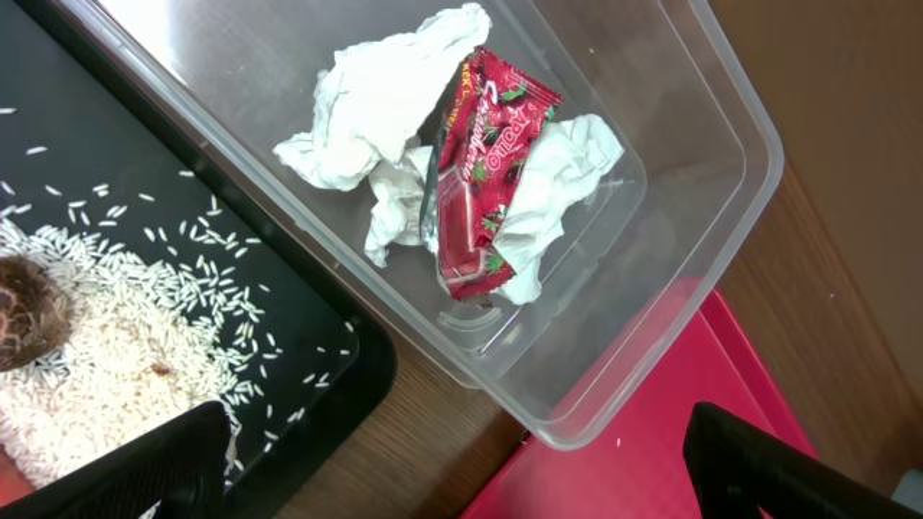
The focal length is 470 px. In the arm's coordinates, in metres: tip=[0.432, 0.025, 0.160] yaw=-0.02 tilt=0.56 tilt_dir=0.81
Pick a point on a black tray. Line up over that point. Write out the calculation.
Black tray: pixel (87, 87)
Going straight down, the gripper lands at: (335, 307)
Error right in the picture ≈ -0.106 m
Error up in the picture ≈ 0.102 m
Picture right, in the arm's axes = (cos(yaw), sin(yaw)) = (cos(-0.02), sin(-0.02)) = (1.000, -0.020)
Picture up, in the arm's axes = (-sin(yaw), cos(yaw)) = (0.020, 1.000)
Move = error right · picture right + error up · picture up = -0.106 · (1.000, -0.020) + 0.102 · (0.020, 1.000) = (-0.104, 0.104) m
Goal = tip + move = (0.432, 0.025) + (-0.104, 0.104) = (0.328, 0.129) m
Distance to move = √((-0.104)² + 0.104²) = 0.147 m
Lined up before the move (within 0.02 m)? 0.147 ≥ 0.02, so no
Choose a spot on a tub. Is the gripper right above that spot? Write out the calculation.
Tub: pixel (721, 172)
Going straight down, the gripper lands at: (335, 307)
Error right in the picture ≈ 0.192 m
Error up in the picture ≈ 0.076 m
Picture right, in the arm's axes = (cos(yaw), sin(yaw)) = (cos(-0.02), sin(-0.02)) = (1.000, -0.020)
Picture up, in the arm's axes = (-sin(yaw), cos(yaw)) = (0.020, 1.000)
Move = error right · picture right + error up · picture up = 0.192 · (1.000, -0.020) + 0.076 · (0.020, 1.000) = (0.194, 0.072) m
Goal = tip + move = (0.432, 0.025) + (0.194, 0.072) = (0.626, 0.097) m
Distance to move = √(0.194² + 0.072²) = 0.207 m
Lined up (within 0.02 m)? 0.207 ≥ 0.02, so no
